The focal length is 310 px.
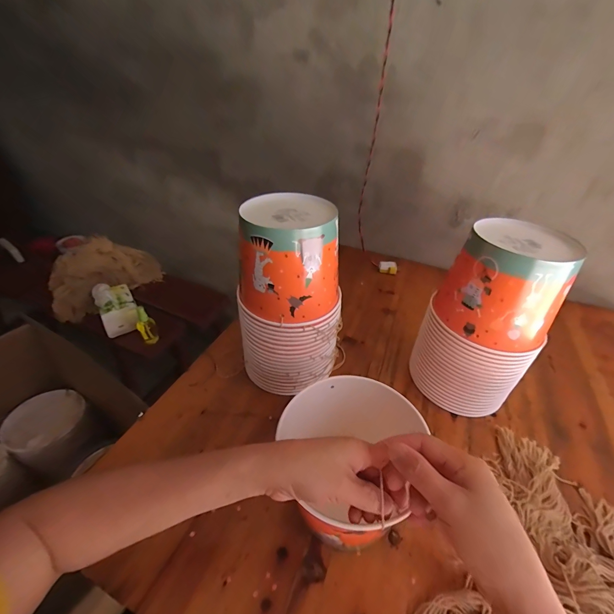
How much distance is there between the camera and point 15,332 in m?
0.658

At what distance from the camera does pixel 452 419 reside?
19.76 inches

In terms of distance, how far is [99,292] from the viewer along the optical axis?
860mm

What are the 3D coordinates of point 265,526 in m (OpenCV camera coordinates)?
(-0.051, 0.269, 0.381)

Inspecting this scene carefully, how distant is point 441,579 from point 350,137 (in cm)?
87.3

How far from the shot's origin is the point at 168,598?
1.073ft

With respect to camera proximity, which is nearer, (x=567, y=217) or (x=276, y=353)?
(x=276, y=353)

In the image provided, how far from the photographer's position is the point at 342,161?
0.857 m

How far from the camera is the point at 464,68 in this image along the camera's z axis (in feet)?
2.051

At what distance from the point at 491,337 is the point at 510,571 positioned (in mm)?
282

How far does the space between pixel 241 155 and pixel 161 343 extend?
685 mm

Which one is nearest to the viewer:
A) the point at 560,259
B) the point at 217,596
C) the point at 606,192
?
the point at 217,596

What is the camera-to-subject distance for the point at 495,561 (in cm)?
20.1

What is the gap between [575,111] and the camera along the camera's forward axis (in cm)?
59.7

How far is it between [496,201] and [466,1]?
1.256 ft

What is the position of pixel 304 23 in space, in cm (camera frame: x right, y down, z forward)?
(-0.7, -62.3, 68.1)

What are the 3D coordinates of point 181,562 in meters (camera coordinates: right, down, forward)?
(-0.142, 0.289, 0.350)

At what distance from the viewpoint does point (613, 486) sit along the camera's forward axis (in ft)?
1.418

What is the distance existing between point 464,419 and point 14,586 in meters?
0.550

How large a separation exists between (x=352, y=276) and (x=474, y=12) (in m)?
0.552

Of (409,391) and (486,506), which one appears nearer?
(486,506)

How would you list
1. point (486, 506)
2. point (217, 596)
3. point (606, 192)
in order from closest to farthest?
point (486, 506) < point (217, 596) < point (606, 192)

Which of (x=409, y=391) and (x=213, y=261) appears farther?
(x=213, y=261)
